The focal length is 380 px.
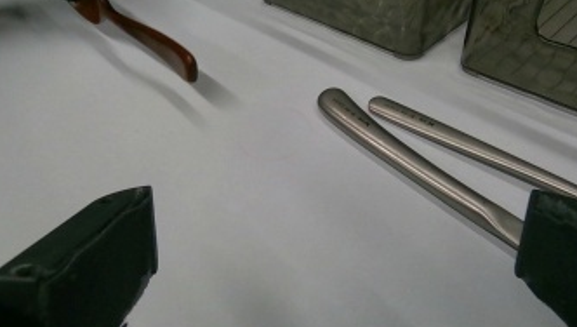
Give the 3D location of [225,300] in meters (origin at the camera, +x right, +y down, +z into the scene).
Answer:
(-0.024, 0.052, 0.144)

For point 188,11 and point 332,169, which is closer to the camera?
point 332,169

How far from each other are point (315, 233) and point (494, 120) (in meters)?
0.106

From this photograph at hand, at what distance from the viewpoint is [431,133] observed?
0.591 feet

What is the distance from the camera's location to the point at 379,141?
0.591 feet

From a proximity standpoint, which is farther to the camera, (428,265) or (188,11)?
(188,11)

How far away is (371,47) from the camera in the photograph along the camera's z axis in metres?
0.237

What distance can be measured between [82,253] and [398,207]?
0.126m

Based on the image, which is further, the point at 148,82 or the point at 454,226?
the point at 148,82

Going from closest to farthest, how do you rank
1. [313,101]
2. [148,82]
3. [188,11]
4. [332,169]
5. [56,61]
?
[332,169]
[313,101]
[148,82]
[56,61]
[188,11]

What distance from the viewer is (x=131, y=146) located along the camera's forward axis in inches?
8.26

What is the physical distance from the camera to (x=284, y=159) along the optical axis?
0.187m

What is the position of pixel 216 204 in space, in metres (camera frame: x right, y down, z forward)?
(-0.033, 0.019, 0.175)

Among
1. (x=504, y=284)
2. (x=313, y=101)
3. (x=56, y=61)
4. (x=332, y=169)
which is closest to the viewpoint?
(x=504, y=284)

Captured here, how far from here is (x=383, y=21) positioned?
220 mm

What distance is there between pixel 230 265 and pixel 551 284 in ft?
0.361

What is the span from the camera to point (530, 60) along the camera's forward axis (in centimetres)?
18.0

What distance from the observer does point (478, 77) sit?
205 mm

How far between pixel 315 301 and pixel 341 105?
0.104m

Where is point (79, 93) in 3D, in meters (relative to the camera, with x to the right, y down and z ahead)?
(-0.139, -0.047, 0.253)

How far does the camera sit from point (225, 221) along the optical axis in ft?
0.550

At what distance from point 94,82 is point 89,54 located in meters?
0.041

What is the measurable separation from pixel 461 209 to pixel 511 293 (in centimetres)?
3.6
